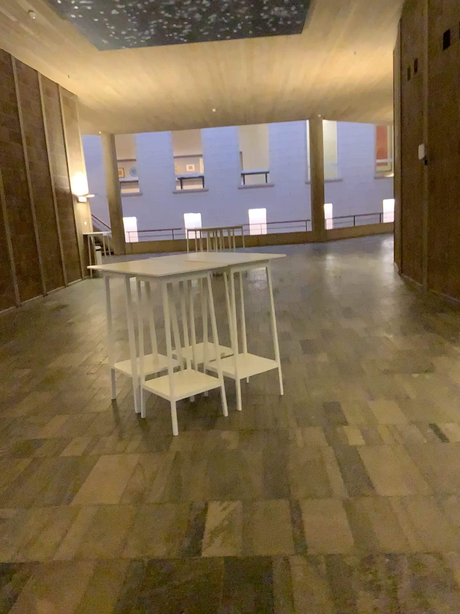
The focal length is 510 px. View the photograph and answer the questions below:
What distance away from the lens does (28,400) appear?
4.46m

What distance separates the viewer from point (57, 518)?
2.69 metres

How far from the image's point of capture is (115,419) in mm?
3943

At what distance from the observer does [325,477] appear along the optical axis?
114 inches

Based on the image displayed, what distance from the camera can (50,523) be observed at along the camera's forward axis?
2.65 meters

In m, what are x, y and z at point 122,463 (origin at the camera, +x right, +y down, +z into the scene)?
(-0.68, 1.03, 3.23)

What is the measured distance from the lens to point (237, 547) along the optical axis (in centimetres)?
237

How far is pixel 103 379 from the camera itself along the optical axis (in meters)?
4.91

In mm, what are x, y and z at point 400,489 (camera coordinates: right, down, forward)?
(919, 1014, 2732)

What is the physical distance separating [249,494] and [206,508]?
0.26 metres

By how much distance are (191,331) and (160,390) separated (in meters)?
0.81

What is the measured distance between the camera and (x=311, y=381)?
175 inches

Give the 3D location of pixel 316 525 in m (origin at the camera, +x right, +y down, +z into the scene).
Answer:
(0.43, 1.10, 2.48)

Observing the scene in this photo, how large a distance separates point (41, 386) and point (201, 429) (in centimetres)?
195

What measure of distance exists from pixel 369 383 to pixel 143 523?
2.36 meters

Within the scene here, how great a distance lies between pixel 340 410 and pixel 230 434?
34.5 inches

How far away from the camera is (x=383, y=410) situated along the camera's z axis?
374 cm

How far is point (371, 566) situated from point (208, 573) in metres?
0.70
